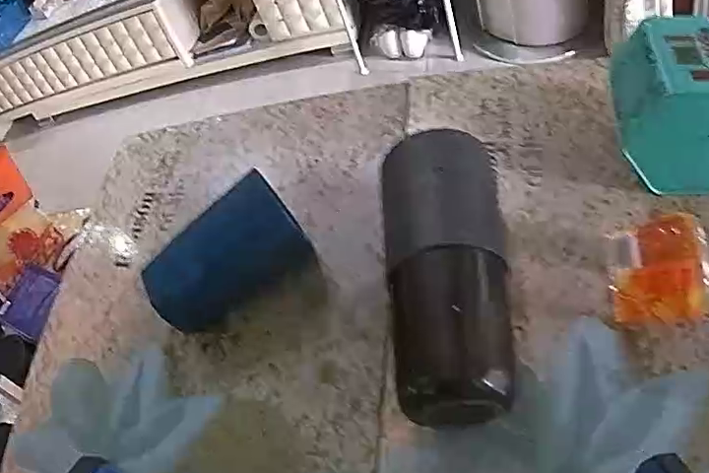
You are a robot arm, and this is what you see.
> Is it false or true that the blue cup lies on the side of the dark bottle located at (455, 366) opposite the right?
True.
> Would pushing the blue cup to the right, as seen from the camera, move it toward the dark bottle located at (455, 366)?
Yes.
